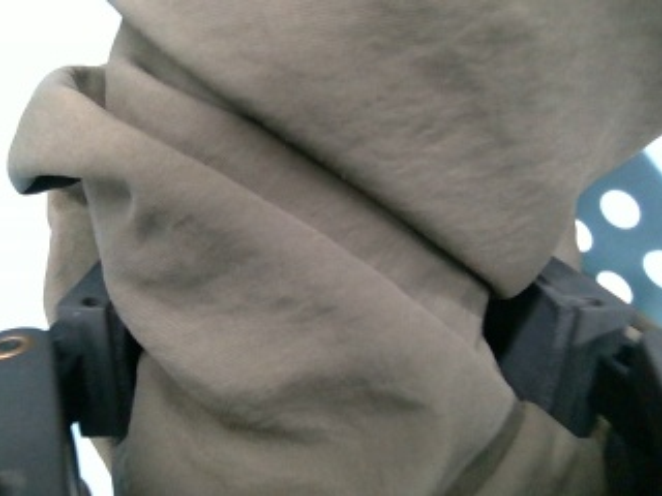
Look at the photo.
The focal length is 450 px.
- Which is farther away in this picture, the cloth at x=296, y=311 or the spot at pixel x=580, y=213?
- The spot at pixel x=580, y=213
- How much distance lies between the cloth at x=296, y=311 and the spot at pixel x=580, y=213, point to point (metres)?
- 0.070m
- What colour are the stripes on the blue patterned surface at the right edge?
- It has white dots, not stripes.
- camera to the spot at pixel x=46, y=56 longer than camera to the spot at pixel x=156, y=401? Return a boolean.
- True
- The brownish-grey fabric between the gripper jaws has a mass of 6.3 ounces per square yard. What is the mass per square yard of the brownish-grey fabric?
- The brownish-grey fabric has a mass of 6.3 ounces per square yard.
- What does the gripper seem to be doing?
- Gripping or handling some fabric
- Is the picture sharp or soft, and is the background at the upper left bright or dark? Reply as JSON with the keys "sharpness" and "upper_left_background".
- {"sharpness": "soft", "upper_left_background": "bright"}
